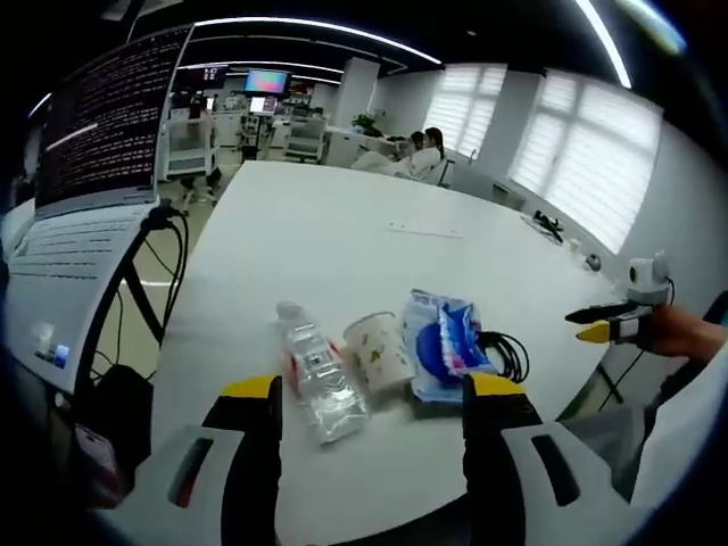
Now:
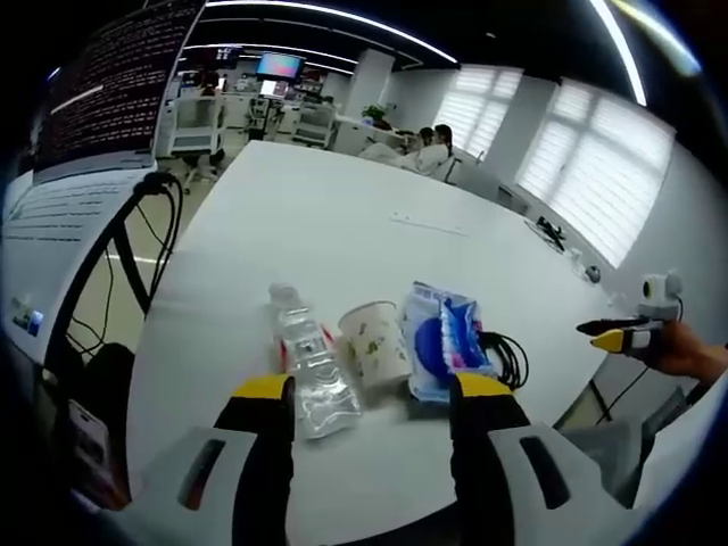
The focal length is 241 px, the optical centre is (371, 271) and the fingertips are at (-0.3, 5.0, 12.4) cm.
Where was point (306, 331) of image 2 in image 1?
[314, 345]
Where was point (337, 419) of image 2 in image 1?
[346, 423]
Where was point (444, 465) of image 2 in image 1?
[452, 463]
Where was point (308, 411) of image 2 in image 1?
[320, 417]
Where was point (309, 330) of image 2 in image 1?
[317, 344]
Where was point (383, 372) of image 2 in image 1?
[386, 377]
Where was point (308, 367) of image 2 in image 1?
[318, 378]
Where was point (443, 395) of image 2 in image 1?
[446, 395]
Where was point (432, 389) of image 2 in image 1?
[435, 390]
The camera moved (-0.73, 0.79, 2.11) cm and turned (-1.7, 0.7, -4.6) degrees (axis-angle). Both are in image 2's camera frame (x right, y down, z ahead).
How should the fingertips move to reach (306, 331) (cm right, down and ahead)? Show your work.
In image 1: (314, 345)
Lens distortion: small
Corrected for the turn = (314, 345) rotated by (1.7, -0.7, 4.6) degrees = (306, 333)
Parallax in y = 333 - 331 = 2 px, too small to triangulate
Depth ≈ 21.5 cm
Right of the camera ≈ -6.1 cm
Down from the camera ≈ 5.6 cm
From the fingertips = (right, down, depth) - fingertips = (-6.1, 5.6, 21.5) - (-0.3, 5.0, 12.4) = (-5.8, 0.6, 9.1) cm
If I closed now, would that point be between the fingertips? no
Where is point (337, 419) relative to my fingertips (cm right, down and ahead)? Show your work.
In image 1: (346, 423)
Lens distortion: too large to triangulate
Depth ≈ 20.0 cm
Right of the camera ≈ -3.3 cm
Down from the camera ≈ 14.3 cm
From the fingertips = (right, down, depth) - fingertips = (-3.3, 14.3, 20.0) - (-0.3, 5.0, 12.4) = (-3.0, 9.3, 7.6) cm
If I closed now, would that point be between the fingertips? no
